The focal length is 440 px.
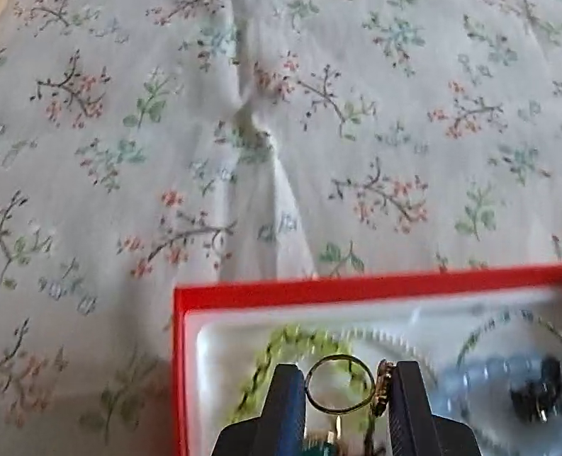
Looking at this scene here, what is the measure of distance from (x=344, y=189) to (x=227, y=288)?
0.13m

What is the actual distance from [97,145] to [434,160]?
0.684 ft

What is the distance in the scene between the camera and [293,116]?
321 millimetres

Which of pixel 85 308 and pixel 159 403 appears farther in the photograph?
pixel 85 308

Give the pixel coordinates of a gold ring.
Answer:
(344, 384)

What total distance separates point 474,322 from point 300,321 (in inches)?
2.76

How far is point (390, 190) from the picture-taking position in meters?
0.29

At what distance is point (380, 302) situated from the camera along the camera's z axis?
197 mm

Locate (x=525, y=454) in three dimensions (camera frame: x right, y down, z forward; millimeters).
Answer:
(87, 84, 162)

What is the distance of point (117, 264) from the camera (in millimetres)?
249

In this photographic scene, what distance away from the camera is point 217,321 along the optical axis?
0.620 ft

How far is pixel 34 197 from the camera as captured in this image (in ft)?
0.90

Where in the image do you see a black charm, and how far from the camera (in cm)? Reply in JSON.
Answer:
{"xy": [541, 394], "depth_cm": 16.8}

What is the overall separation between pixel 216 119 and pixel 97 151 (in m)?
0.08

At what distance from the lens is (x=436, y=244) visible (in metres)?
0.27

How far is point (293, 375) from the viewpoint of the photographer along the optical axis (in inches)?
4.45

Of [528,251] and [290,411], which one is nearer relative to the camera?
[290,411]

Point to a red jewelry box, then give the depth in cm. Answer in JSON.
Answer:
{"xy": [388, 286], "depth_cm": 19.3}

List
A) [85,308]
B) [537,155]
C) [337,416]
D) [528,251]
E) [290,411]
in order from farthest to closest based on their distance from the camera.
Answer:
[537,155]
[528,251]
[85,308]
[337,416]
[290,411]

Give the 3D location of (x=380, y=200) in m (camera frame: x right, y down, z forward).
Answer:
(0.055, -0.016, 0.285)
